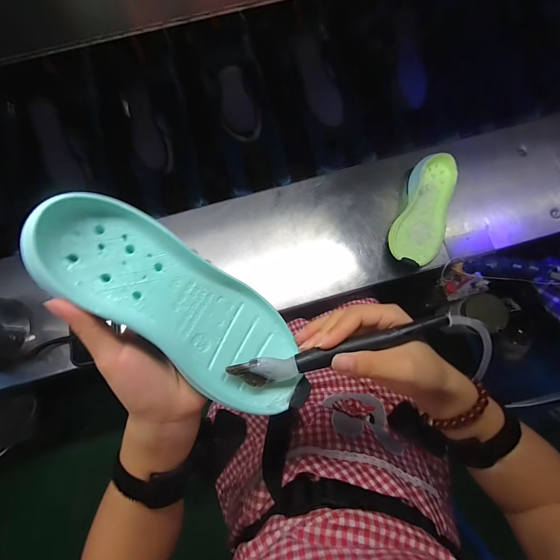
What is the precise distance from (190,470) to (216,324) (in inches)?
5.22

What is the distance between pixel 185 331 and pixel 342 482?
0.809ft

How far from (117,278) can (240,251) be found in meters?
0.35

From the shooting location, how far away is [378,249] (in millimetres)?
539

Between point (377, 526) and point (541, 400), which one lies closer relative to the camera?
point (377, 526)

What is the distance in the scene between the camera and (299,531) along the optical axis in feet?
0.88

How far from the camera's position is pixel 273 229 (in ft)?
1.79

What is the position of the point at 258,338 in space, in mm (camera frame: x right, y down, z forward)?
(-19, 50, 245)

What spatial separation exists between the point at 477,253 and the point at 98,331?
1.959 ft

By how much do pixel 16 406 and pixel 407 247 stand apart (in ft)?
4.25

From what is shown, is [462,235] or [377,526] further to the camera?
[462,235]

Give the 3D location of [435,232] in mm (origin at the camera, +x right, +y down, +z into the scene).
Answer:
(279, -85, 517)

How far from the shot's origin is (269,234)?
0.54 meters

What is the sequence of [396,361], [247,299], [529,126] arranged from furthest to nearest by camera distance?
[529,126], [247,299], [396,361]

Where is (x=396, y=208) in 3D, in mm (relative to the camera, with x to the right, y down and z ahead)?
(226, -138, 557)

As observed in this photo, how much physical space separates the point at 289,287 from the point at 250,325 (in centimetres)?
29.3

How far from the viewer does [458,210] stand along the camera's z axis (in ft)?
1.80

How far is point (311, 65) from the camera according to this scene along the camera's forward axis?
2.021ft

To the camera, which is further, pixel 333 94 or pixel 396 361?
pixel 333 94

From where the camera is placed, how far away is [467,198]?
21.89 inches

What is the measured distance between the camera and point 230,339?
23.3 cm

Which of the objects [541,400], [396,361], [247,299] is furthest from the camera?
[541,400]

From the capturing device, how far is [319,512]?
0.30 m
